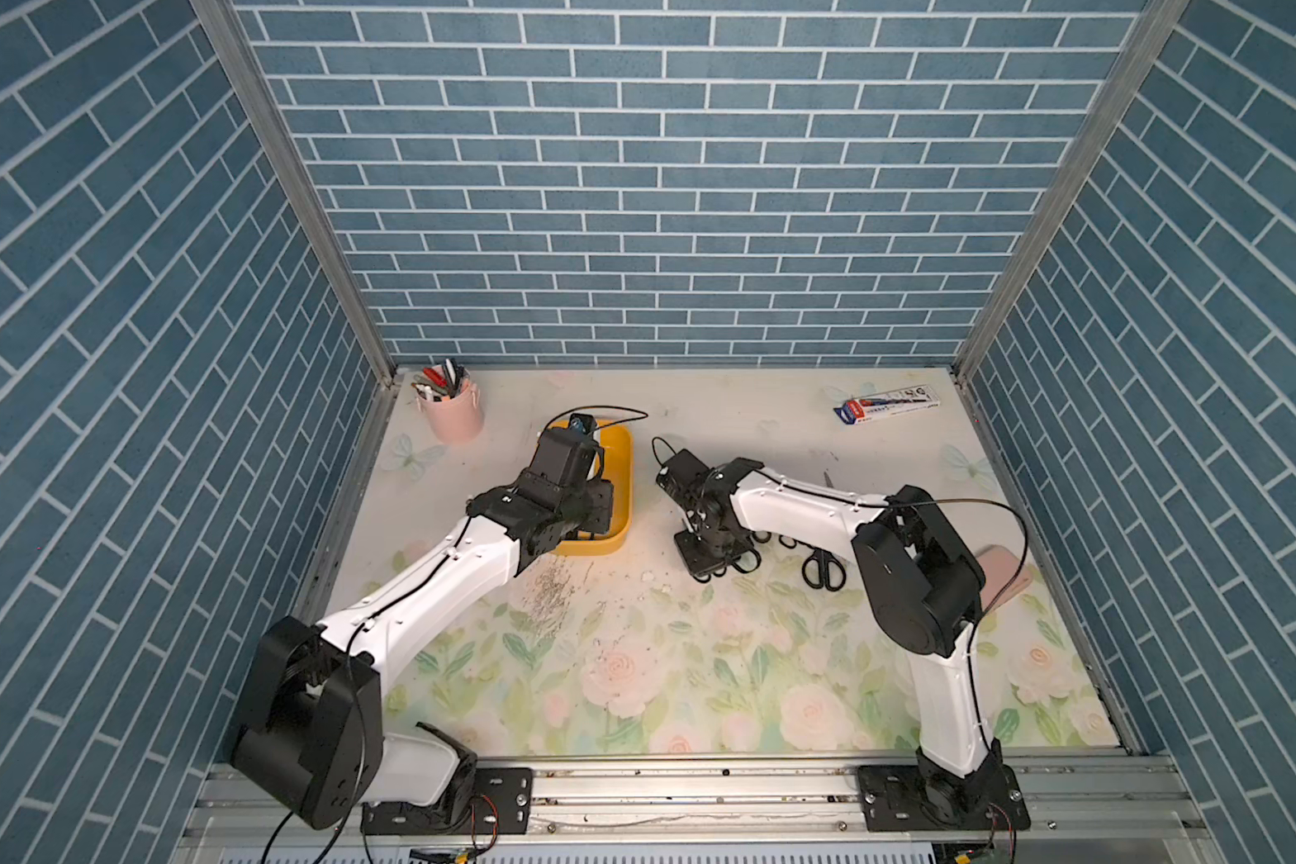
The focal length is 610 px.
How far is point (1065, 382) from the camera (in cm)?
98.0
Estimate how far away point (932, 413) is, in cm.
116.7
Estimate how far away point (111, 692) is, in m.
0.632
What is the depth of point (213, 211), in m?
0.781
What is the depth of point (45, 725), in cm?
56.4
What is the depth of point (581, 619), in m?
0.907
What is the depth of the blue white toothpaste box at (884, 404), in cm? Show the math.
Physical span ≈ 19.4 cm
Opposite edges: (836, 414), (932, 394)
Span in the image = √((932 − 836)² + (414 − 394)²) = 98 px
Depth = focal length × physical span / span in the image = 610 × 19.4 / 98 = 120.8 cm
